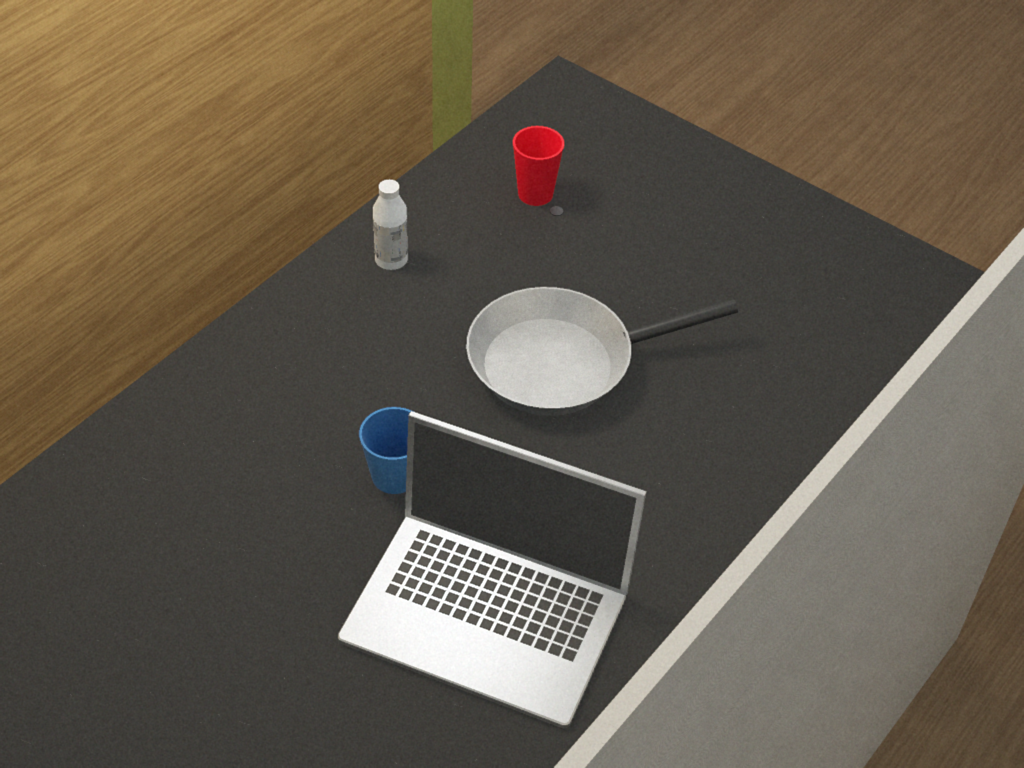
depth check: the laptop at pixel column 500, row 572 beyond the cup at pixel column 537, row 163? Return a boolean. False
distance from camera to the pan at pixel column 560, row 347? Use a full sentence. From where the picture was taken, the pan at pixel column 560, row 347 is about 2.4 m away.
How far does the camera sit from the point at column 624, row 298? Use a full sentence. Measured from the camera, the point at column 624, row 298 is 2.5 m away.
